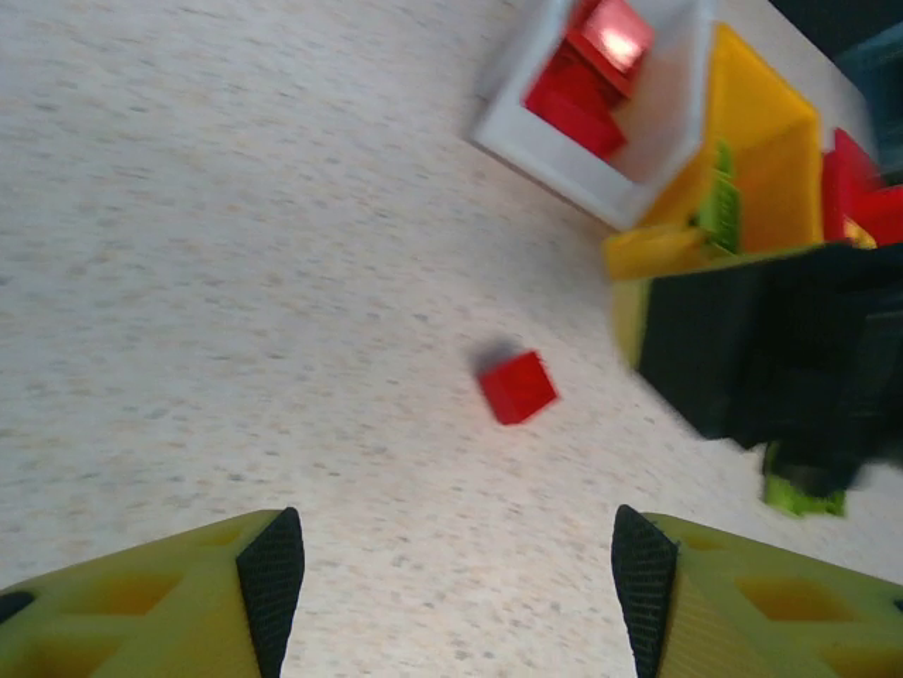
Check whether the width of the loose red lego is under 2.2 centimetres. No.
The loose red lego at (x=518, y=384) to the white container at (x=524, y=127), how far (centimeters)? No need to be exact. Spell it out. Fifteen centimetres.
